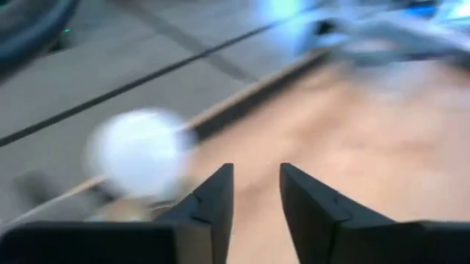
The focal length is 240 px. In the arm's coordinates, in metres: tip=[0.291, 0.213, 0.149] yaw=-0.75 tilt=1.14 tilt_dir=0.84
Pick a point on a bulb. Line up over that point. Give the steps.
Bulb: pixel (139, 153)
Going straight down, the gripper lands: below the picture
Offset right in the picture ≈ -0.068 m
Offset up in the picture ≈ 0.028 m
Picture right, in the arm's axes = (cos(yaw), sin(yaw)) = (cos(-0.75), sin(-0.75)) = (0.732, -0.682)
Picture up, in the arm's axes = (-sin(yaw), cos(yaw)) = (0.682, 0.732)
Move = offset right * picture right + offset up * picture up = -0.068 * (0.732, -0.682) + 0.028 * (0.682, 0.732) = (-0.031, 0.067) m
New position = tip + move = (0.291, 0.213) + (-0.031, 0.067) = (0.260, 0.280) m
Length of the move = sqrt((-0.031)^2 + 0.067^2) = 0.074 m
Lined up before moving (within 0.02 m)? 0.074 >= 0.02, so no
